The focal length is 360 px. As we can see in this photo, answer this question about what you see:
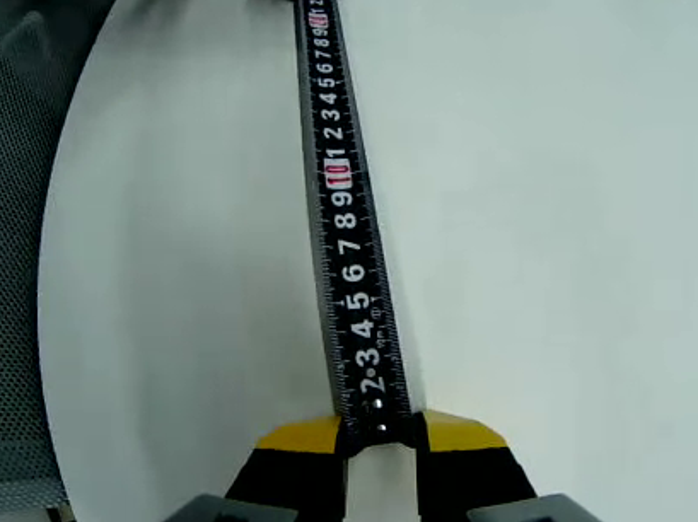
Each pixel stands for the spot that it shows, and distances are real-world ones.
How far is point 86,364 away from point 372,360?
0.463ft

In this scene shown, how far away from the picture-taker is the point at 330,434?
9.0 cm

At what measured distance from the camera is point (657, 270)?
12.7cm

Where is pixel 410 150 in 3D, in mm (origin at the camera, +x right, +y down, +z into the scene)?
(26, -47, 149)

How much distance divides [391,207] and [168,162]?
0.111m

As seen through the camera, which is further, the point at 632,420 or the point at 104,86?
the point at 104,86

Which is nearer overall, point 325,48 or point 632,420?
point 632,420

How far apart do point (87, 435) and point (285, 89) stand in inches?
7.98

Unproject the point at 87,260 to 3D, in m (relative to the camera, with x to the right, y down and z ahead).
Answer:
(-0.135, 0.001, 0.152)

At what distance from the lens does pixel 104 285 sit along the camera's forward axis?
0.147 meters

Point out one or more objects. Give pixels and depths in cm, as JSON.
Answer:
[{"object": "blade", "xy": [343, 219], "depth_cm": 13.2}]

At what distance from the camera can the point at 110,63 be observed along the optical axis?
0.186 metres

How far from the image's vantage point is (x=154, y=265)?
0.147 metres

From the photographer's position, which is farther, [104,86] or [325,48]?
[104,86]

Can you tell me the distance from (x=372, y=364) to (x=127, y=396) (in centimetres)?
11.4

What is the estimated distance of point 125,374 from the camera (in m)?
0.137

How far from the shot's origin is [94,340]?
5.59 inches

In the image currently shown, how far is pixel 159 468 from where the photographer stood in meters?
0.127
